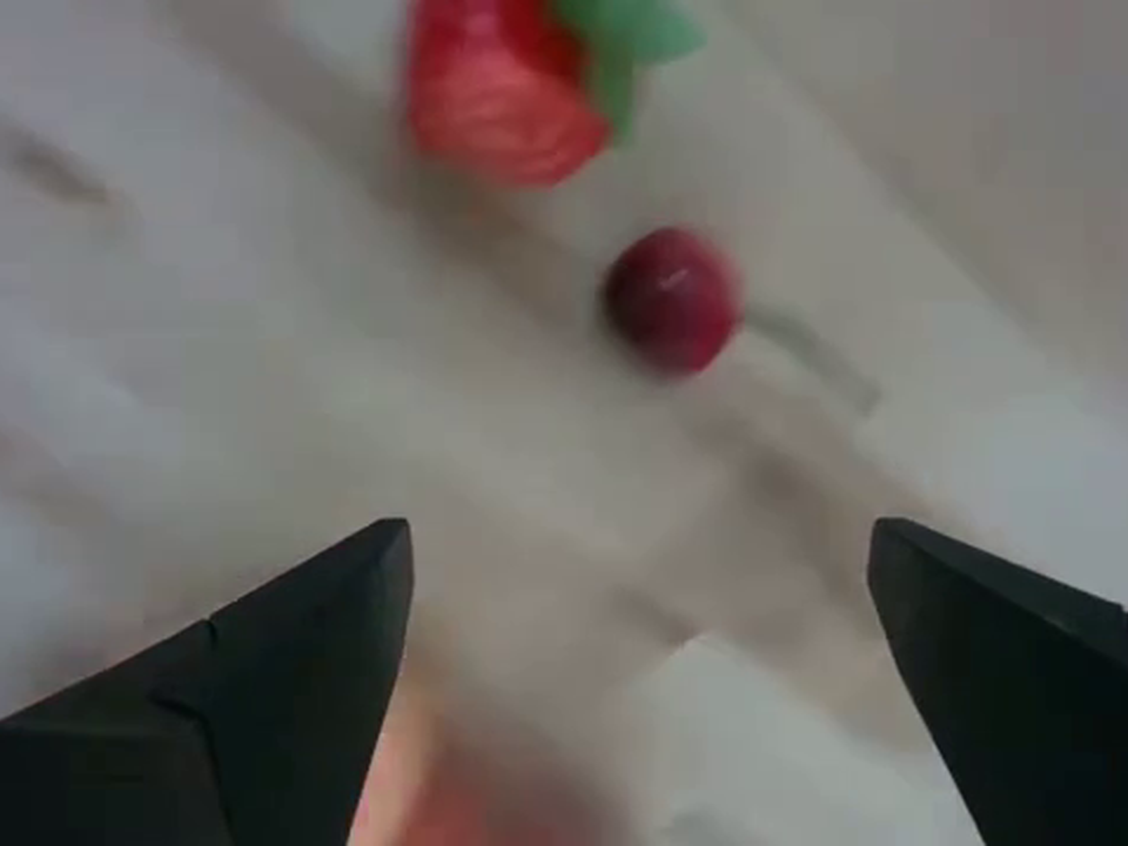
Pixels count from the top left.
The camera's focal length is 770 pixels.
The span of the cherry from edge to edge is 2.3 centimeters.
The cherry appears at a camera distance of 12.0 centimeters.
From where the picture was taken, the strawberry is about 10.0 centimeters away.
